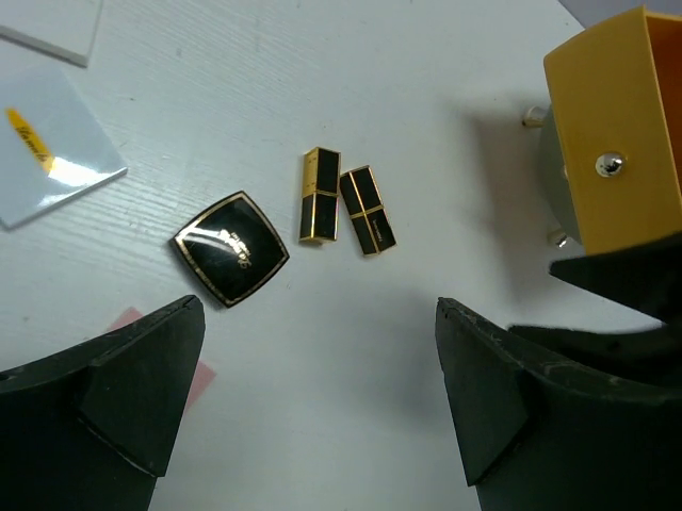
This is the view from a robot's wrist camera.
- direct distance the square black compact at pixel <230, 245>–the yellow label at pixel <36, 146>: 12.8 centimetres.
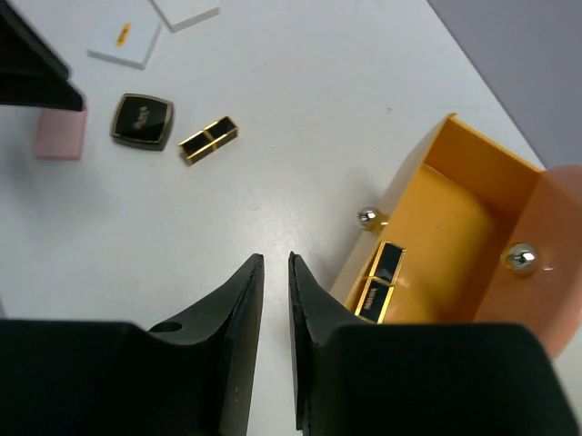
- direct distance the compact at pixel <142, 120>–the pink square at pixel <61, 127>: 9.8 centimetres.
